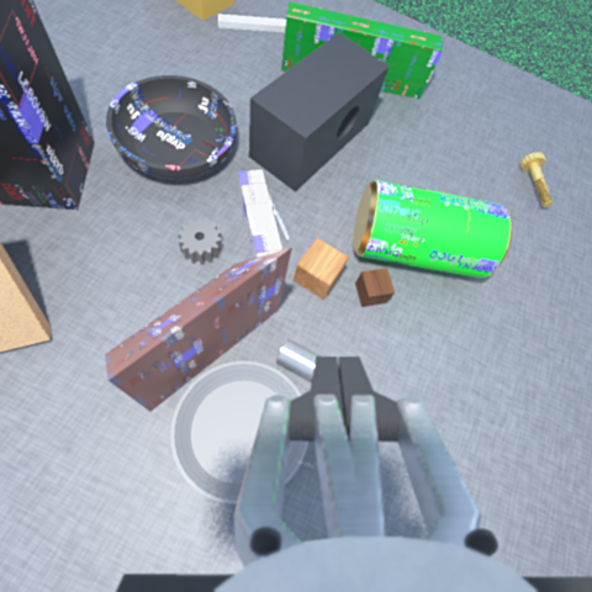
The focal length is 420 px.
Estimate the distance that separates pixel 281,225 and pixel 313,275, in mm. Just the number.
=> 73
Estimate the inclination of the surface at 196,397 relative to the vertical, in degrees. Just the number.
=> 39
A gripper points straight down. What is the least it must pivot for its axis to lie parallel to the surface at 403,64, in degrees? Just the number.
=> 0
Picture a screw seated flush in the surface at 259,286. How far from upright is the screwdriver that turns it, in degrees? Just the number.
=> 90
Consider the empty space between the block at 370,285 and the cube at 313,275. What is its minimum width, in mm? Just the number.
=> 15
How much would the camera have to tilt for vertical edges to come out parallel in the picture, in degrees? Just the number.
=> 65
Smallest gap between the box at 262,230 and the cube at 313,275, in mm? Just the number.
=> 13
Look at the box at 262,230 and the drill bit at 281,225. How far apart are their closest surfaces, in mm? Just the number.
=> 4
